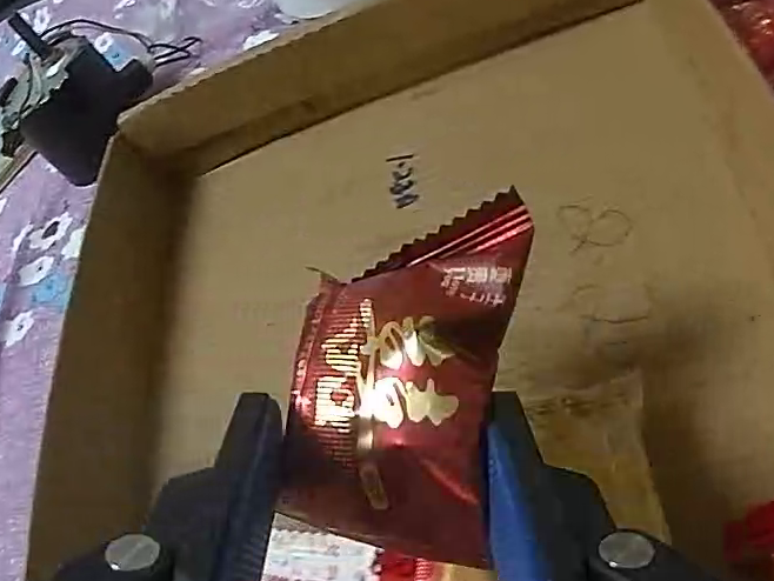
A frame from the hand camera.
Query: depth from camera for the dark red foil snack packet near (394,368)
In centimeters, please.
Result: Roughly 11.4 cm.
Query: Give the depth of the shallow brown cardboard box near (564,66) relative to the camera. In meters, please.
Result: It's 0.229 m away.
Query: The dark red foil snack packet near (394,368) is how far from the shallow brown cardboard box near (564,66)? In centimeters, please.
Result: approx 14.9 cm
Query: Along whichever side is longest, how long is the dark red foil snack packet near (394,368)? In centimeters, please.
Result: 5.4 cm, roughly.
